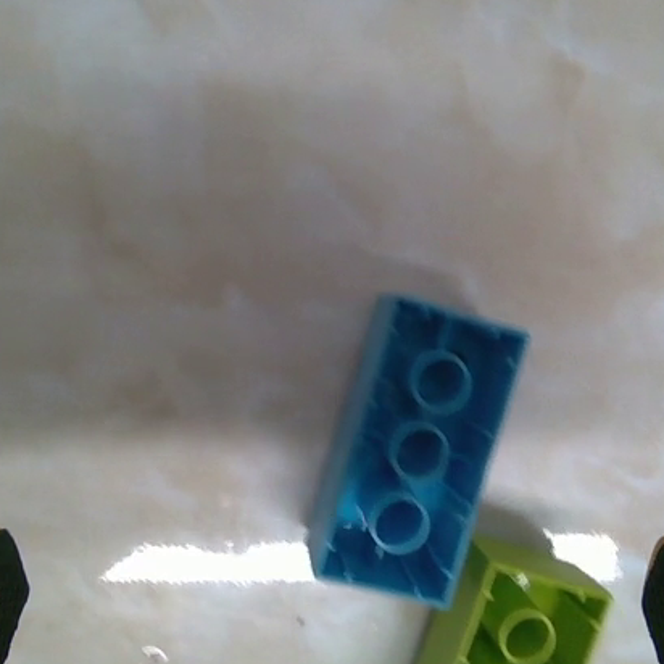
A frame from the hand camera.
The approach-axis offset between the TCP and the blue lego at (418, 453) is 0.05 m.
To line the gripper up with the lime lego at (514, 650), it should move 0.04 m to the right and 0.06 m down.
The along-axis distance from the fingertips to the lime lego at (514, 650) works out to 0.03 m.
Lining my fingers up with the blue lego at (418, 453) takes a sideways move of 0.02 m to the right.
